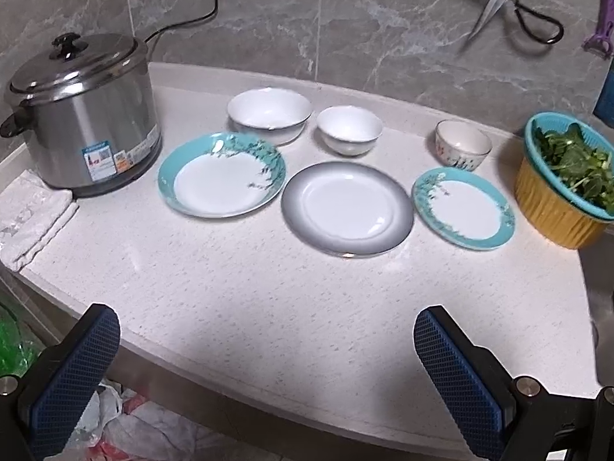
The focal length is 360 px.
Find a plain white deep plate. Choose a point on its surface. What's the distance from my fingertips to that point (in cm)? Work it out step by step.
Where the fingertips would meet: pixel (265, 301), depth ≈ 13.1 cm
Plain white deep plate: pixel (340, 207), depth ≈ 53.6 cm
Forward = object depth − fingertip depth = 53.6 − 13.1 = 40.5 cm
Right of the fingertips ≈ 11.2 cm
Down from the fingertips ≈ -3.5 cm
Total distance = √(forward² + right² + down²) = √(40.5² + 11.2² + (-3.5)²) = 42.2 cm
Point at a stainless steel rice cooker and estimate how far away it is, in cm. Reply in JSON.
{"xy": [81, 102], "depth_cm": 44.6}
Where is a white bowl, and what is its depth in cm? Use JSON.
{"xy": [275, 115], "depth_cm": 72.2}
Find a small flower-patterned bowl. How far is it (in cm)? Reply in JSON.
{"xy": [466, 141], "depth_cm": 63.3}
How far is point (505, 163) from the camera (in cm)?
61.9
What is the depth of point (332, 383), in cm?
34.9
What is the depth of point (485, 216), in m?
0.513
